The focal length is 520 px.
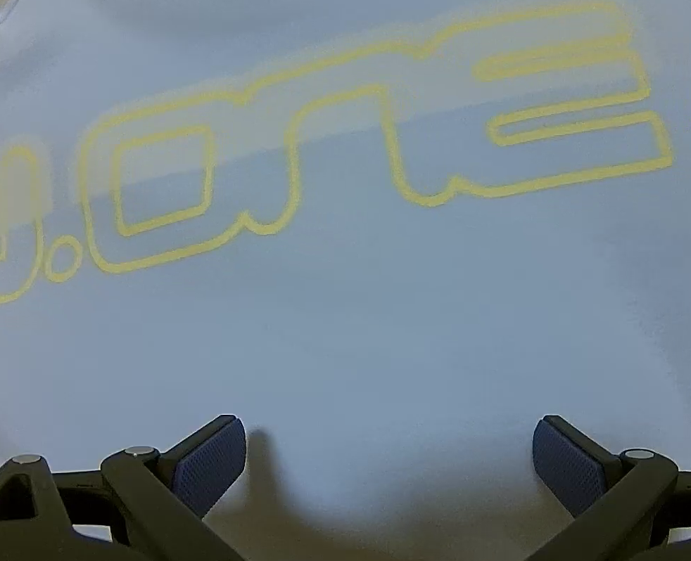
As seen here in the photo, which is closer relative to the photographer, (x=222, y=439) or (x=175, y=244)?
(x=222, y=439)

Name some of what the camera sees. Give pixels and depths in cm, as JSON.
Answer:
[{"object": "light blue sweatshirt", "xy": [363, 322], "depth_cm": 16.2}]

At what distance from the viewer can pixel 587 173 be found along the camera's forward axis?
0.503 feet

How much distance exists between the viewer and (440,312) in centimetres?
15.7

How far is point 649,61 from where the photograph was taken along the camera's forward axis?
5.99 inches

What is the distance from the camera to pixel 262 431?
0.530ft

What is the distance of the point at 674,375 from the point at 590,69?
10.9cm

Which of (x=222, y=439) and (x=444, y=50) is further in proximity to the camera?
(x=444, y=50)

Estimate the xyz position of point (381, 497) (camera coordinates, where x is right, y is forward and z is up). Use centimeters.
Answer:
(1.0, 14.9, -6.6)

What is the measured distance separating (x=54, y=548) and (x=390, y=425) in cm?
11.1

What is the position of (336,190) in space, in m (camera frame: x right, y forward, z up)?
(-0.003, 0.174, 0.030)

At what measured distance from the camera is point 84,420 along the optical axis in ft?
0.582

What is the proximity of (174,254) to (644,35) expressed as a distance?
19.2cm

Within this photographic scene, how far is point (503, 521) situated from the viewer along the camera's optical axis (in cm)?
13.9

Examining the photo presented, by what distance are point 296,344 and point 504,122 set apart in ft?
0.332

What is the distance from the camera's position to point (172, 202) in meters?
0.189

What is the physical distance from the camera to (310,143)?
0.180m
